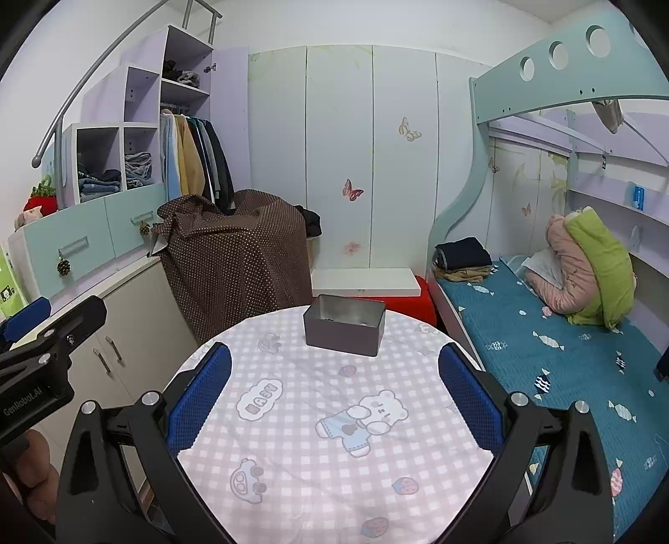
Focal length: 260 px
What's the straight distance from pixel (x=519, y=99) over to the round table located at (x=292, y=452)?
Looks like 1373 millimetres.
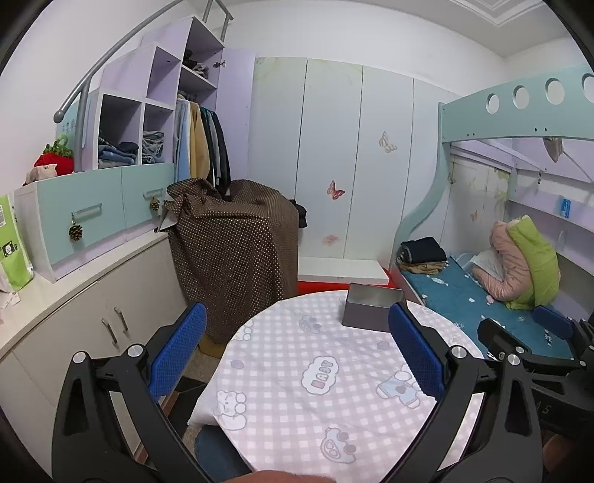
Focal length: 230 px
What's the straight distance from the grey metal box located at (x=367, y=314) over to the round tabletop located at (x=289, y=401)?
Looks like 256 millimetres.
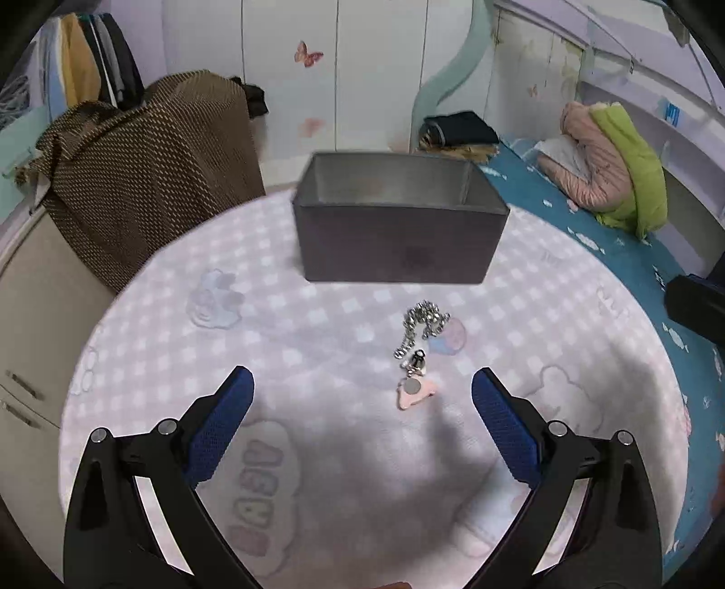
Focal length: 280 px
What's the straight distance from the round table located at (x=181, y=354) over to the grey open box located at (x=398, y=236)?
Looks like 171 millimetres.
